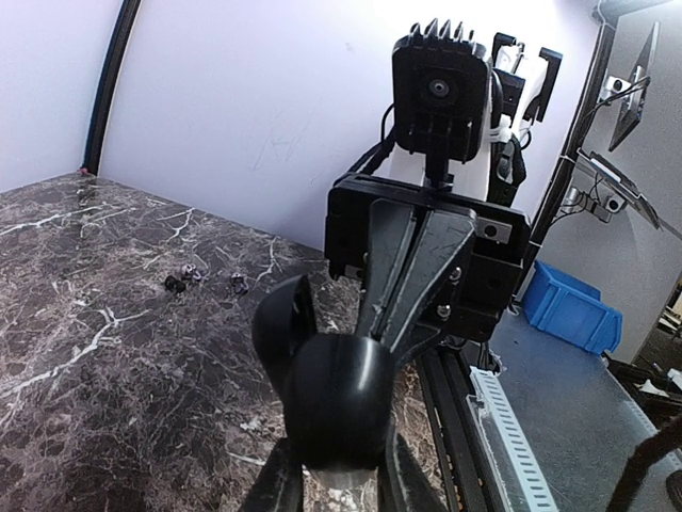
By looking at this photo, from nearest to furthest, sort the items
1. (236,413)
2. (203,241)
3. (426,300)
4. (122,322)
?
(426,300) < (236,413) < (122,322) < (203,241)

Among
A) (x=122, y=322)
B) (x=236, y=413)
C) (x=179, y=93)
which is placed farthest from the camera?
(x=179, y=93)

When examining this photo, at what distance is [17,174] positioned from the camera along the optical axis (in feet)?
1.613

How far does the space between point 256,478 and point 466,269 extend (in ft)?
0.387

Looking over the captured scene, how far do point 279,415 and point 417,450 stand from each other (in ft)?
0.422

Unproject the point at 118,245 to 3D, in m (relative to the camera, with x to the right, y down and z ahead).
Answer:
(-0.293, -0.016, 0.443)

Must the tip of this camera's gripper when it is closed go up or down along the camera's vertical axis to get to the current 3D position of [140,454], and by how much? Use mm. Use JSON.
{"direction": "down", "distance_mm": 81}

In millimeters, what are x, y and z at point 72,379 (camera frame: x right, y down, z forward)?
(-207, 97, 229)

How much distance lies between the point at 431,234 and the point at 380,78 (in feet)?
1.983

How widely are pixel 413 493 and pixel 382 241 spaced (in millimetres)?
98

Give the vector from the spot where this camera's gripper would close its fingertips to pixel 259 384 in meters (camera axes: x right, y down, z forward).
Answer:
(-0.069, 0.062, 0.224)

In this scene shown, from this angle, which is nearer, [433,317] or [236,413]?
[433,317]

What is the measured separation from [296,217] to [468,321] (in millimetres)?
601

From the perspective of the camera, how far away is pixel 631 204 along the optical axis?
74.0cm

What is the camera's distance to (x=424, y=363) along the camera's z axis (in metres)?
0.443

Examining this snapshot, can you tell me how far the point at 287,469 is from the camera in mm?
73

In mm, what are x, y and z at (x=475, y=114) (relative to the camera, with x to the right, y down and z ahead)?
(53, -53, 122)

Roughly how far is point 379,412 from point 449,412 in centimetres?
34.3

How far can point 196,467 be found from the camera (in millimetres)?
212

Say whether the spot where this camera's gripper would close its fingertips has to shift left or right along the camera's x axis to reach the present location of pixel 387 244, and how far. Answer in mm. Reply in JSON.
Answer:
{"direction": "right", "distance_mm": 19}

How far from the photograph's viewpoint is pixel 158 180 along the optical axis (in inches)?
29.05

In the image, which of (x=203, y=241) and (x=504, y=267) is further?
(x=203, y=241)

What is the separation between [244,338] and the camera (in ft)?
1.219

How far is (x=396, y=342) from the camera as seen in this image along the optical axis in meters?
0.118

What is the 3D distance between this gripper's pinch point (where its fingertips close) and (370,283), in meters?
0.061

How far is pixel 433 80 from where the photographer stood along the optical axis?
0.120 metres

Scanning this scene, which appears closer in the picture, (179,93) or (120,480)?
(120,480)
